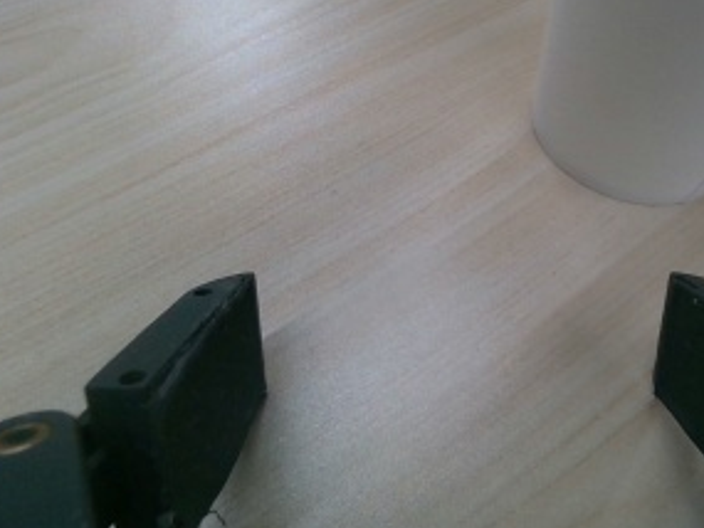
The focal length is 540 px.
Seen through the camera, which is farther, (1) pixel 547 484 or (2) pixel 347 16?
(2) pixel 347 16

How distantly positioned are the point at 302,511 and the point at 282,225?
0.06 m

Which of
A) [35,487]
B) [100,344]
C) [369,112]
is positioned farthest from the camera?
[369,112]

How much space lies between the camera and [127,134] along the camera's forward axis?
0.471ft

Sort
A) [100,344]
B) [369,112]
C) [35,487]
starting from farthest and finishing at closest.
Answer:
[369,112]
[100,344]
[35,487]

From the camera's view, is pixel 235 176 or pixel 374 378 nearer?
pixel 374 378

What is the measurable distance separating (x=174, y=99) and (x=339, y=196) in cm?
5.5

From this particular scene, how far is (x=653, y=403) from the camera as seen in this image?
10.2 cm

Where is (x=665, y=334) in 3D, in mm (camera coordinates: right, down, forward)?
(54, 12, 87)

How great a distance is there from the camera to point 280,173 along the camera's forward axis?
13.7 cm

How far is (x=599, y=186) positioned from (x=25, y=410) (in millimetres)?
136

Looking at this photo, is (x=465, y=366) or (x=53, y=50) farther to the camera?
(x=53, y=50)

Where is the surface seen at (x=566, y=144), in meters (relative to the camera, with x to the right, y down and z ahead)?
(0.053, -0.030, 0.129)

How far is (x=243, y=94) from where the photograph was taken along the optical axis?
15.0cm

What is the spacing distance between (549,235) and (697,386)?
2.13 inches

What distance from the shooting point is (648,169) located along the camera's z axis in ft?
0.39

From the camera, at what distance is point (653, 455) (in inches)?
3.82

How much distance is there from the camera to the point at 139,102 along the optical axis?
14.9 centimetres

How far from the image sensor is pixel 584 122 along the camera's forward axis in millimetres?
120

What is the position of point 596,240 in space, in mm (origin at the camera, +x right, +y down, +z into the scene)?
(59, -6, 123)

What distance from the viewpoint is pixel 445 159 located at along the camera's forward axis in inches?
5.45

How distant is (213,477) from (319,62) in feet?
0.39
